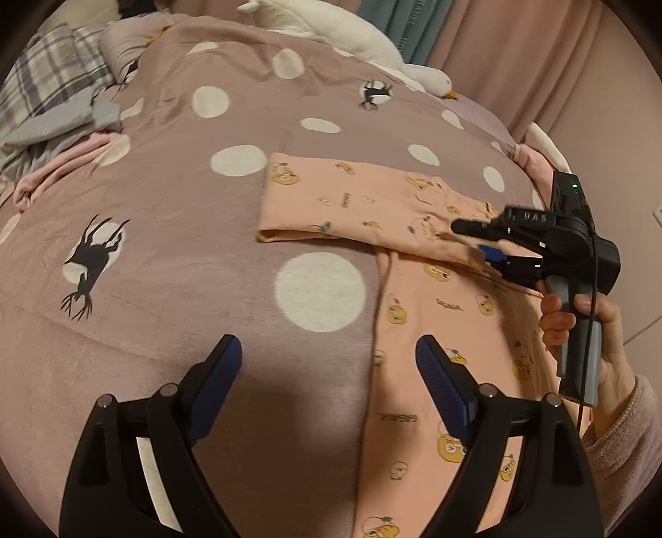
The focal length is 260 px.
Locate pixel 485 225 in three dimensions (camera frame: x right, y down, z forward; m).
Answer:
(0.151, -0.043, 0.216)

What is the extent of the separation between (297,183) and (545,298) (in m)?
0.280

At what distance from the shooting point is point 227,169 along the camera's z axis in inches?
9.86

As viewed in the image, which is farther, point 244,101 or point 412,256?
point 244,101

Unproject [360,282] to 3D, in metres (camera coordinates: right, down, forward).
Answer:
(0.023, 0.010, 0.204)

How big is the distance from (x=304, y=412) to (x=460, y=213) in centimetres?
32.7

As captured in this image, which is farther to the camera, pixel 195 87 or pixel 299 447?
pixel 195 87

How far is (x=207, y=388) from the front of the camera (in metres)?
0.077

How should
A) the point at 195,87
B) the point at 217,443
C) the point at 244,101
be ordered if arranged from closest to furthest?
the point at 217,443
the point at 195,87
the point at 244,101

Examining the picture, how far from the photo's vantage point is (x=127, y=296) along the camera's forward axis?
0.137 m

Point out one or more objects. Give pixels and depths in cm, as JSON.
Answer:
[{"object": "dotted mauve bedcover", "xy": [173, 206], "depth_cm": 19.8}]

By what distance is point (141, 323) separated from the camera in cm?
13.1

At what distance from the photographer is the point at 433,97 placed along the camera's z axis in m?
0.723

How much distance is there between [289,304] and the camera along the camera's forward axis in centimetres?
17.5

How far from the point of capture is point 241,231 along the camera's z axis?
0.204 m

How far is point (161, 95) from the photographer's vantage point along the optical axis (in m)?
0.273

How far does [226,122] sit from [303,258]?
281mm

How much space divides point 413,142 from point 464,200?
170 mm
